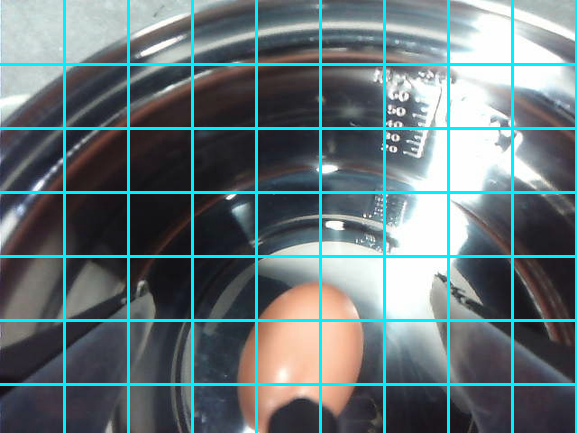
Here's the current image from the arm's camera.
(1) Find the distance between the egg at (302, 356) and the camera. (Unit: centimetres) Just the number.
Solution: 13.7
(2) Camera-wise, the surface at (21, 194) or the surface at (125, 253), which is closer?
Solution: surface at (21, 194)
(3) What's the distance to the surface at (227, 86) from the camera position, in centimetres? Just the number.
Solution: 15.0
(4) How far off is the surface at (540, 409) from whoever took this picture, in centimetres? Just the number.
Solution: 8.6
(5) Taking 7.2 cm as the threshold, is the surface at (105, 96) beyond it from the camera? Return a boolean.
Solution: True
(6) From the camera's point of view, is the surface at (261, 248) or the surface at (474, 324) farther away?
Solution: surface at (261, 248)
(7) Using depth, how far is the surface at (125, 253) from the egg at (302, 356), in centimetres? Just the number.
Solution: 8.6
